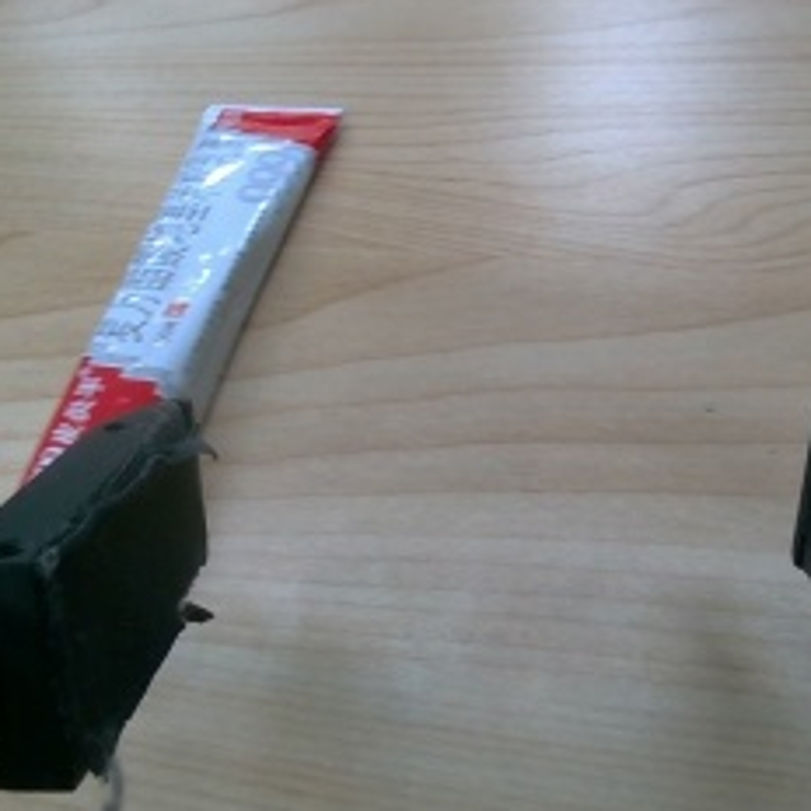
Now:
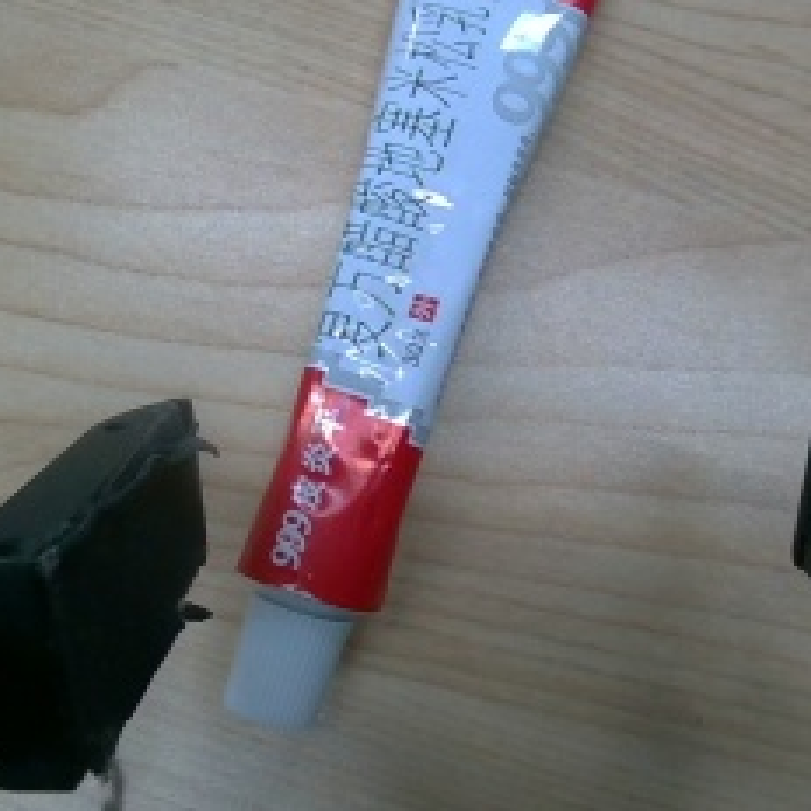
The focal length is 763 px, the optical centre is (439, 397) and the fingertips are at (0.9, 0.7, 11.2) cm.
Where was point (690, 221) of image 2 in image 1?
[411, 260]
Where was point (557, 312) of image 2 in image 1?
[311, 333]
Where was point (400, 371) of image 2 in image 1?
[153, 348]
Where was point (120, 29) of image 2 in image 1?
out of view
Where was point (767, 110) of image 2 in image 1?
[461, 189]
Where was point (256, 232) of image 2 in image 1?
[77, 320]
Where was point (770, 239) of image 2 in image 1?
[475, 261]
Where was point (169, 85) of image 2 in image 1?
[24, 244]
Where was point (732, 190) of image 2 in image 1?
[441, 237]
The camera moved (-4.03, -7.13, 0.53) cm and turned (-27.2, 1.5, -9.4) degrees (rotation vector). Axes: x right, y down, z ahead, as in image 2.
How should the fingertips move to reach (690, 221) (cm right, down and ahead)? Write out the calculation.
Match in image 1: (411, 260)
Lens distortion: small
Corrected for the turn = (411, 260) rotated by (27.2, -1.5, 9.4) degrees = (445, -190)
Shift in y = -190 − 221 = -411 px
Pixels from centre = -190 − 397 = -587 px
Depth = (focal length × move down − pixels from centre × move ahead) / shift = (763 × (-7.13) − (-587) × 0.53) / (-411) = (-5440.19 − (-311.11)) / (-411) = -5129.08 / (-411) = 12.5 cm
Right of the camera = (x − centre x) × depth / focal length = (690 − 439) × 12.5 / 763 = 4.1 cm
Down from the camera = (y − centre y) × depth / focal length = (221 − 397) × 12.5 / 763 = -2.9 cm
From the fingertips = (right, down, depth) − fingertips = (4.1, -2.9, 12.5) − (0.9, 0.7, 11.2) = (3.2, -3.6, 1.3) cm
Between the fingers? no
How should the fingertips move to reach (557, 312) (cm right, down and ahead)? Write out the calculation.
Match in image 1: (311, 333)
Lens distortion: small
Corrected for the turn = (311, 333) rotated by (27.2, -1.5, 9.4) degrees = (313, -108)
Shift in y = -108 − 312 = -420 px
Pixels from centre = -108 − 397 = -505 px
Depth = (focal length × move down − pixels from centre × move ahead) / shift = (763 × (-7.13) − (-505) × 0.53) / (-420) = (-5440.19 − (-267.65)) / (-420) = -5172.54 / (-420) = 12.3 cm
Right of the camera = (x − centre x) × depth / focal length = (557 − 439) × 12.3 / 763 = 1.9 cm
Down from the camera = (y − centre y) × depth / focal length = (312 − 397) × 12.3 / 763 = -1.4 cm
From the fingertips = (right, down, depth) − fingertips = (1.9, -1.4, 12.3) − (0.9, 0.7, 11.2) = (1.0, -2.1, 1.1) cm
Between the fingers? no
